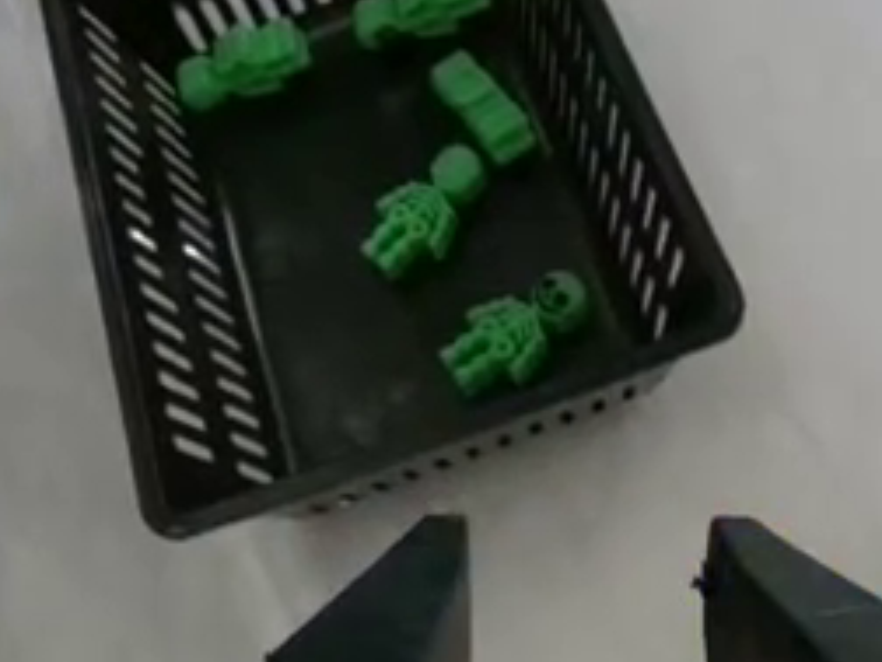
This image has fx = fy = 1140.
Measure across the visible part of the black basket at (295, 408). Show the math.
Real span ~ 11.1 cm
Edges: (91, 251), (620, 46)
Span in the image = sqrt((620 - 91)**2 + (251 - 46)**2) = 567 px
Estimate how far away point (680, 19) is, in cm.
28.6
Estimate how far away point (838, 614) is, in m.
0.084
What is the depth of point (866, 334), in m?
0.250
